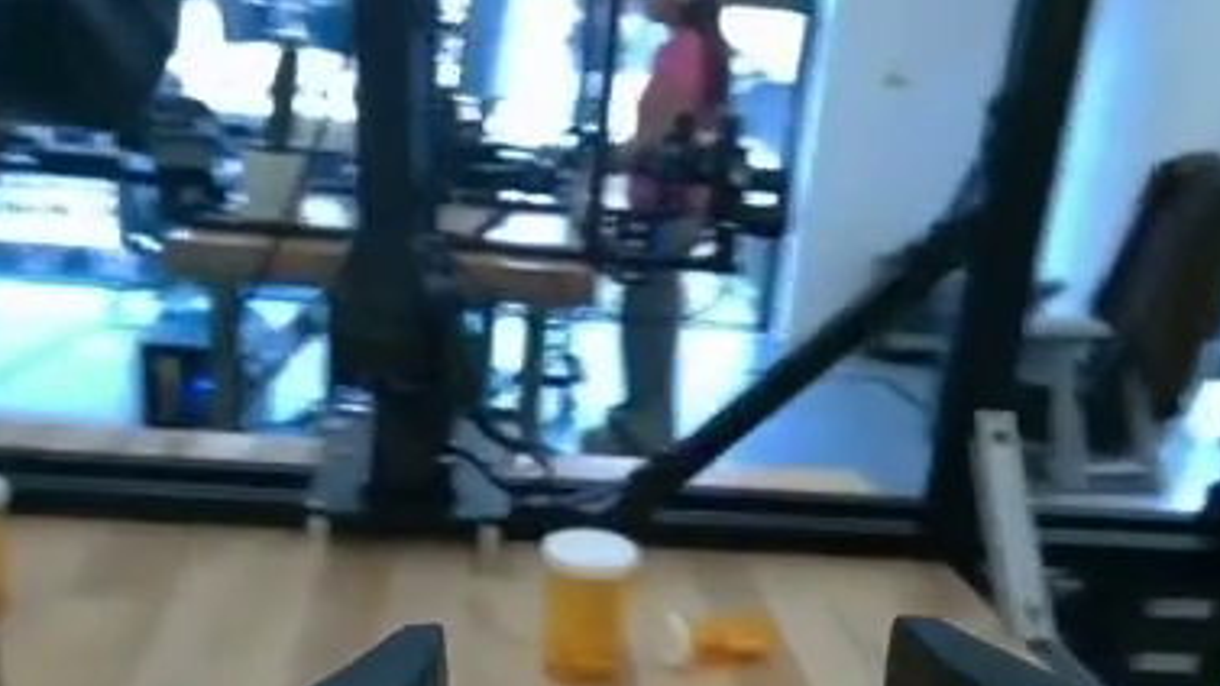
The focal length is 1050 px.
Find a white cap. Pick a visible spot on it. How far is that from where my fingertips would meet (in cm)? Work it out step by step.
Where the fingertips would meet: pixel (668, 669), depth ≈ 11.0 cm
White cap: pixel (593, 554), depth ≈ 50.7 cm
Ahead = object depth - fingertip depth = 50.7 - 11.0 = 39.7 cm
Right of the fingertips ≈ 0.1 cm
Down from the fingertips ≈ 1.4 cm
Distance = √(ahead² + right² + down²) = √(39.7² + 0.1² + 1.4²) = 39.7 cm
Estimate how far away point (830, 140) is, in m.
4.39
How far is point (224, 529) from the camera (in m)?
0.66
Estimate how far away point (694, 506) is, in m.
0.71
